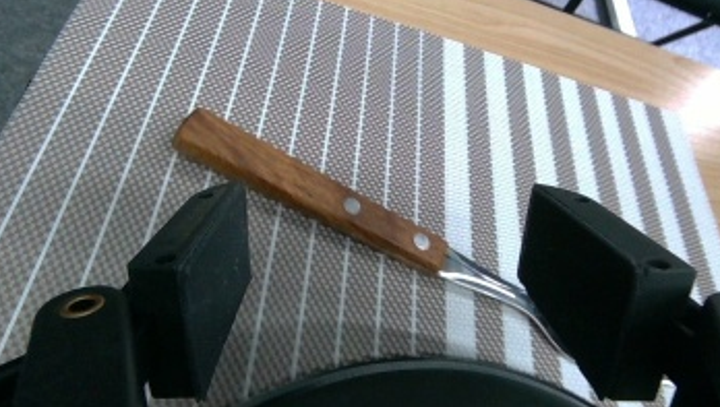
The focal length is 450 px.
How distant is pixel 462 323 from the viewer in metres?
0.158

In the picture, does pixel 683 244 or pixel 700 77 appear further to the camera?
pixel 700 77

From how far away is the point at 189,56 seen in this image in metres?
0.172

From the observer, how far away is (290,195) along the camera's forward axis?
0.483ft

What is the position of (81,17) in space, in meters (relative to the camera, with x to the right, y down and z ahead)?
(-0.105, -0.070, 0.164)

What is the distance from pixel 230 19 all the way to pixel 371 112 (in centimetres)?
7.1

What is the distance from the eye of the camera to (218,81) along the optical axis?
171 mm

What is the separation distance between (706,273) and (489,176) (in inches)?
4.48

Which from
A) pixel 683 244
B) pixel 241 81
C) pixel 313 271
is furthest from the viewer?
pixel 683 244

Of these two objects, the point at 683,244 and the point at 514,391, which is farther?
the point at 683,244

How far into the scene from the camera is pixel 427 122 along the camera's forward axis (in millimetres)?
195

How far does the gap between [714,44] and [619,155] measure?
5.997ft

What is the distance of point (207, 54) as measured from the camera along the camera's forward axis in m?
0.175

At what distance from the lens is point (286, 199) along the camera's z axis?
149 millimetres

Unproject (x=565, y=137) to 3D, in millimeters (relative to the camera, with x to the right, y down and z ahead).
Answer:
(100, -32, 220)

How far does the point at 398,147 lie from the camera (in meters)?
0.184

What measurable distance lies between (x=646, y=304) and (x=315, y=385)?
7.3 centimetres

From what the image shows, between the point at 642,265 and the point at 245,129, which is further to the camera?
the point at 245,129

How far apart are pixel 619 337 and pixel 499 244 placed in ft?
0.343

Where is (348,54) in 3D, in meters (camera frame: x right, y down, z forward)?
(-0.005, -0.066, 0.199)

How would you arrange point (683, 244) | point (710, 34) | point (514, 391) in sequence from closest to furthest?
point (514, 391), point (683, 244), point (710, 34)

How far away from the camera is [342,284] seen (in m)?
0.150

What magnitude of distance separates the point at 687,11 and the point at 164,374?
1053 millimetres
